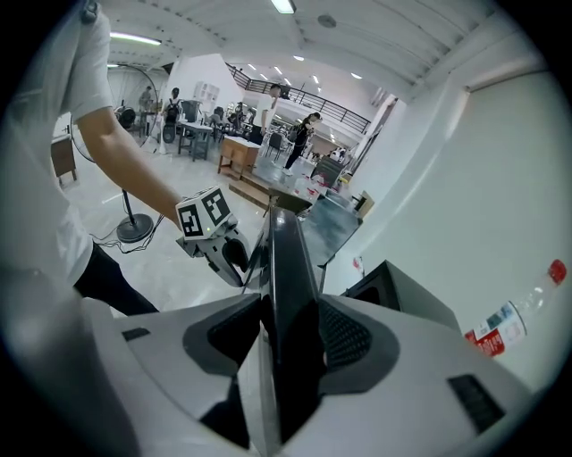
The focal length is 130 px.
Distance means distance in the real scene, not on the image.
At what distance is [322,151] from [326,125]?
1.448 meters

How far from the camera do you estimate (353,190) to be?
7.784 feet

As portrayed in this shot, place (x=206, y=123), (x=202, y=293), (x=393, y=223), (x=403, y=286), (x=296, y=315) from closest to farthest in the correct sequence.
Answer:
(x=296, y=315)
(x=403, y=286)
(x=202, y=293)
(x=393, y=223)
(x=206, y=123)

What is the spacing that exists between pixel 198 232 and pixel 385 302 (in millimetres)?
310

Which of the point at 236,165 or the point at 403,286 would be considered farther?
the point at 236,165

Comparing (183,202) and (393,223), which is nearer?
(183,202)

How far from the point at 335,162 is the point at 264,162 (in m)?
1.983

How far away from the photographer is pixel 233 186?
220.2 cm

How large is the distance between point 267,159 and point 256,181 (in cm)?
177.3

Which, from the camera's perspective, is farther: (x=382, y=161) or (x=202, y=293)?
(x=382, y=161)

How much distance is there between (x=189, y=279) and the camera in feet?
3.173

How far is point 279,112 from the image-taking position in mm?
5555

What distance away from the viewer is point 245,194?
219.4 centimetres

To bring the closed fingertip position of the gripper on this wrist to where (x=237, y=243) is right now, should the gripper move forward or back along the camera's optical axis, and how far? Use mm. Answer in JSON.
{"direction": "forward", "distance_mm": 175}

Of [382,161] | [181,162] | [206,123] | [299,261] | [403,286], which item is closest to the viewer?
[299,261]

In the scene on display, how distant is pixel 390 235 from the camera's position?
3.504 feet

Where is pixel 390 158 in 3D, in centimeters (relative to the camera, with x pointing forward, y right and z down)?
(130.4, 121.6, -85.4)

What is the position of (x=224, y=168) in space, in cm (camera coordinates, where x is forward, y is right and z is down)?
(255.7, -138.2, -128.4)

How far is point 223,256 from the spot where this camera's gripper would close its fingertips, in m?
0.178

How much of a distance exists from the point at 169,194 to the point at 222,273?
189mm

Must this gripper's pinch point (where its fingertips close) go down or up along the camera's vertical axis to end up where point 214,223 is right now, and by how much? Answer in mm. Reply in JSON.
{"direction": "up", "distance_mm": 61}

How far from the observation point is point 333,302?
3.29 inches

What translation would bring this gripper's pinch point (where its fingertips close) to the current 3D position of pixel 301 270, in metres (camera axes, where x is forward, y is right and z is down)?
(0.006, 0.017, -0.017)

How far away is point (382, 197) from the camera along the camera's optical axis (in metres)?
1.126

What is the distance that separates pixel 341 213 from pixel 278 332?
1.354m

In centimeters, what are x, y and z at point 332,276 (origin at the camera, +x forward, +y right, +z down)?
(137.7, 45.5, 51.7)

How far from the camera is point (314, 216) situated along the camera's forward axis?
142.4 cm
